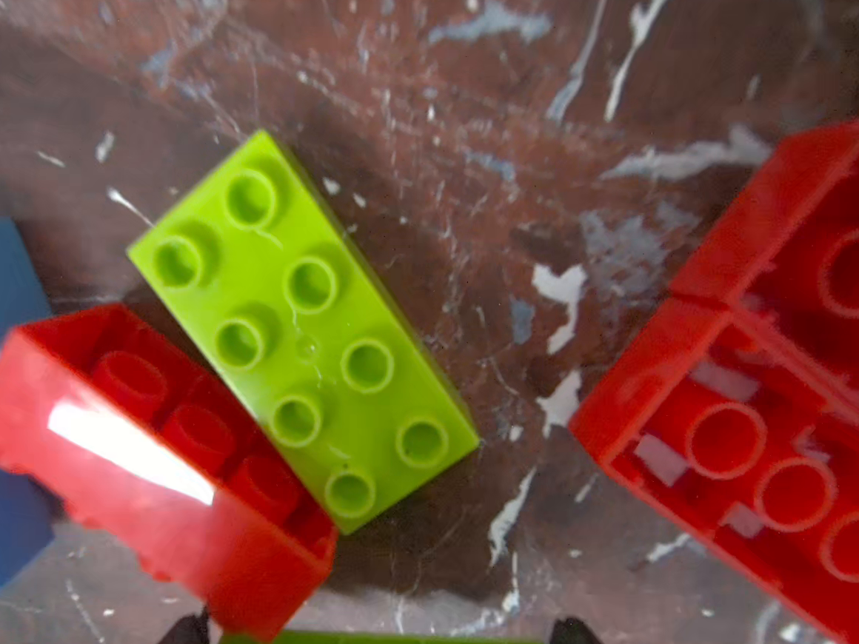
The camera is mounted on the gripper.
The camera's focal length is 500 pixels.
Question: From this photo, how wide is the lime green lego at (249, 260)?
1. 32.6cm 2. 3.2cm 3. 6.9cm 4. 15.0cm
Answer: 2.

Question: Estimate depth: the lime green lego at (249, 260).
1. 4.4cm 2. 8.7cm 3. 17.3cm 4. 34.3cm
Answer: 2.

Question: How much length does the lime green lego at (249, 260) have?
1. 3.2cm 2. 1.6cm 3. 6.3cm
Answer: 3.

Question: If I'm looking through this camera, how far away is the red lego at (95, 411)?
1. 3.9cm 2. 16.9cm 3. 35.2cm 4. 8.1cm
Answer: 4.

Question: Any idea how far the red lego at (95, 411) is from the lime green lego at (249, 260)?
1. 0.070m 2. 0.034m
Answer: 2.

